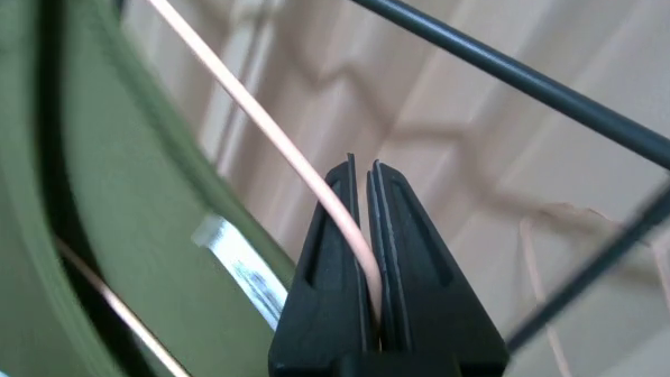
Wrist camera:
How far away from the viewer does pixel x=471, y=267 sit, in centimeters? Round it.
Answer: Approx. 60 cm
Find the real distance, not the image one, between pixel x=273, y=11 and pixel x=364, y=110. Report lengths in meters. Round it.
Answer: Approx. 0.21 m
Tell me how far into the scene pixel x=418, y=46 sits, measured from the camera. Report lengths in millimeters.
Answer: Approx. 512 mm
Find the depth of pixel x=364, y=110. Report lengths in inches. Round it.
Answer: Approx. 23 in
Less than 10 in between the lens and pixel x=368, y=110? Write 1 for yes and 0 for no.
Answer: 0
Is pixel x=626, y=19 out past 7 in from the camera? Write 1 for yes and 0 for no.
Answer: 1
